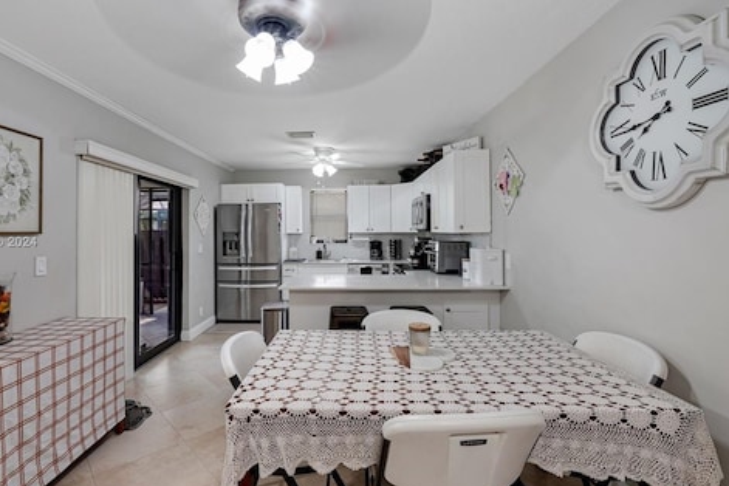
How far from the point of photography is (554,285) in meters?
2.53

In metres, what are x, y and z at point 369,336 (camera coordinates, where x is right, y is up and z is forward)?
(0.01, -0.52, 2.09)

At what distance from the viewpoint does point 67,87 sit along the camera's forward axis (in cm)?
243

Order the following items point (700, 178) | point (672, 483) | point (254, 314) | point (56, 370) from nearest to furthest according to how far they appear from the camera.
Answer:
point (672, 483), point (700, 178), point (56, 370), point (254, 314)

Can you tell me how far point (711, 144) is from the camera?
1431 millimetres

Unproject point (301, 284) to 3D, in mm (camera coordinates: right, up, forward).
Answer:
(-605, -378, 3384)

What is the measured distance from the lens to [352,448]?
1216 millimetres

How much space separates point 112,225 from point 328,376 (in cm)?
264

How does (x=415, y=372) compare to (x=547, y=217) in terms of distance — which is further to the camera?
(x=547, y=217)

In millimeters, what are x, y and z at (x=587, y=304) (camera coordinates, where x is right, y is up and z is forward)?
(1226, -342, 2200)

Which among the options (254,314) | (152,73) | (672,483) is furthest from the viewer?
(254,314)

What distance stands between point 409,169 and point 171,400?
14.5ft

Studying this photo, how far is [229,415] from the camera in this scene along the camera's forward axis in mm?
1185

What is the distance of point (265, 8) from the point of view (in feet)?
5.00

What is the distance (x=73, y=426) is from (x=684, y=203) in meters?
3.19

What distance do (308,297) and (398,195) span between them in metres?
3.05

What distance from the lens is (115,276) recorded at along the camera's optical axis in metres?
3.10

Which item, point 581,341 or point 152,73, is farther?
point 152,73

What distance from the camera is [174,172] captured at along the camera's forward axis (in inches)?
153

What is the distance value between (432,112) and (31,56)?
2.92 metres

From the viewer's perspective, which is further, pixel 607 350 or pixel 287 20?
pixel 607 350

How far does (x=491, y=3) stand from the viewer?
183 centimetres

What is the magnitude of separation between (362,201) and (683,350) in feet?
15.4
